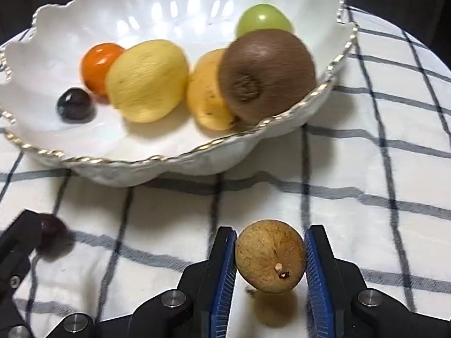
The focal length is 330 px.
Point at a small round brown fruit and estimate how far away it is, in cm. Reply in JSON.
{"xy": [270, 255], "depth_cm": 10.2}
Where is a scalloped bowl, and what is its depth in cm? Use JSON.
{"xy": [51, 38], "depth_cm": 24.8}
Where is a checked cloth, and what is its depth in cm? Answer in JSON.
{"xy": [399, 156], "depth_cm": 22.5}
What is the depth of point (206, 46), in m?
0.30
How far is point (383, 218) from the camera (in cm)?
19.3
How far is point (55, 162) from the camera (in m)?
0.16
